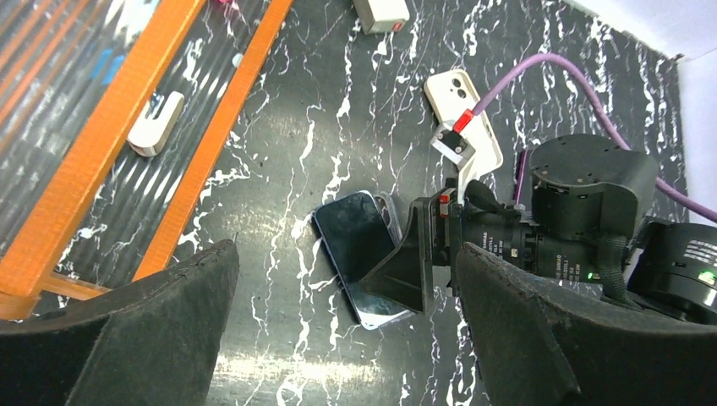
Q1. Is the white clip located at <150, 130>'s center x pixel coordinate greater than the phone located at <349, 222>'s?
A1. No

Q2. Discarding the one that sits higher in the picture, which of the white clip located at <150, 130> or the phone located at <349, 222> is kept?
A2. The phone

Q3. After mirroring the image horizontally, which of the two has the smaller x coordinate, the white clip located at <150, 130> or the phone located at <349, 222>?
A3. The phone

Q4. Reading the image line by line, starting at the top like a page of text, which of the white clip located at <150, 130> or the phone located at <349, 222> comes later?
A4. The phone

